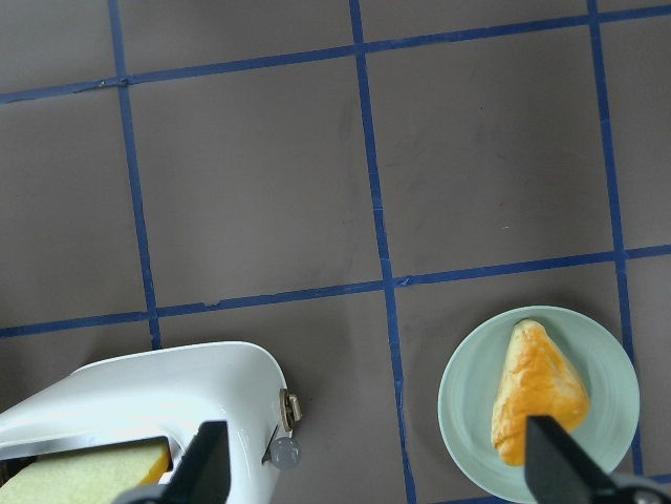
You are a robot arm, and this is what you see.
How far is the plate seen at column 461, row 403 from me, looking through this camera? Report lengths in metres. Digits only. 0.497
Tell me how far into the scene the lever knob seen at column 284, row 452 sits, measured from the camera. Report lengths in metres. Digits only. 0.364
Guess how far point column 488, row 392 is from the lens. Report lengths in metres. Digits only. 0.499
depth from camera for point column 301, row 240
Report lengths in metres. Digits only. 0.499
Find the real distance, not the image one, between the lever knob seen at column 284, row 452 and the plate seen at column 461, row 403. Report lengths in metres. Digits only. 0.213
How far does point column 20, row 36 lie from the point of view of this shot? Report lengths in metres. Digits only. 0.490
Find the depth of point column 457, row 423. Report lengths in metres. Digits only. 0.496
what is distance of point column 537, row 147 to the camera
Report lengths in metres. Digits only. 0.492
